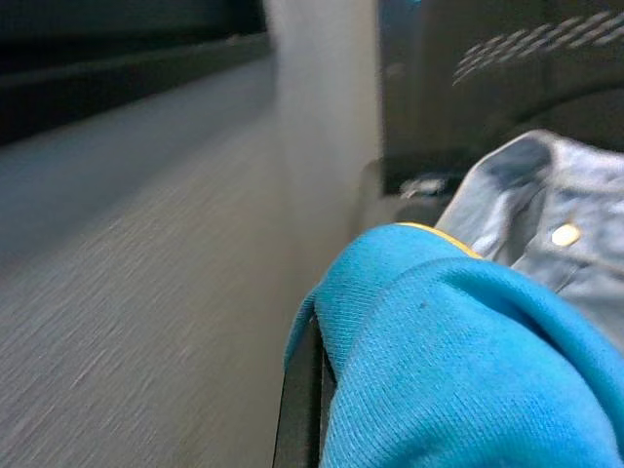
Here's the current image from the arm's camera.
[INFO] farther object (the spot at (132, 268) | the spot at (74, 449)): The spot at (132, 268)
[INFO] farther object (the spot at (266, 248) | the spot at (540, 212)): The spot at (266, 248)
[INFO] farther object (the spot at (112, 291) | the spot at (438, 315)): The spot at (112, 291)
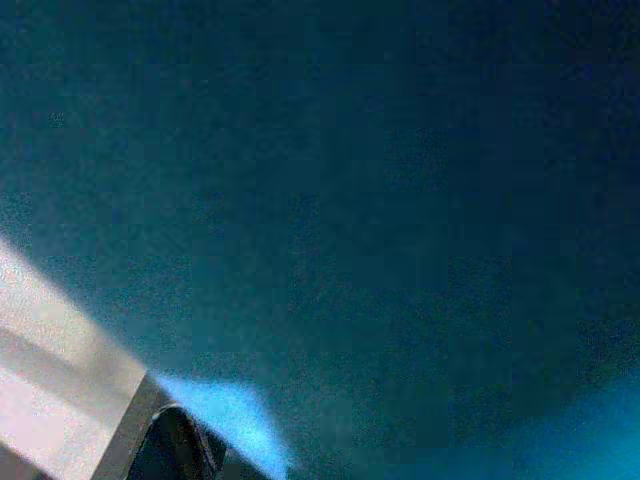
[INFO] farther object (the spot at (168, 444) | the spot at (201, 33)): The spot at (168, 444)
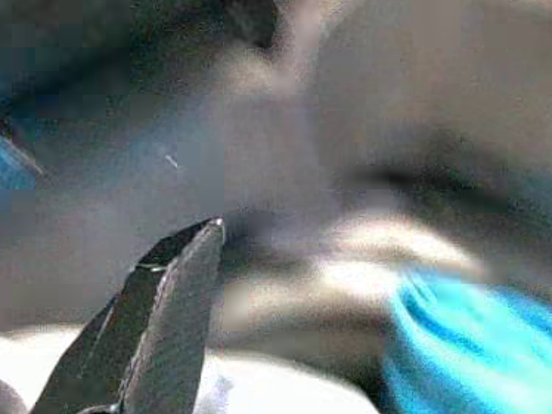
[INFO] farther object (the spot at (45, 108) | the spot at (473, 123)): The spot at (473, 123)
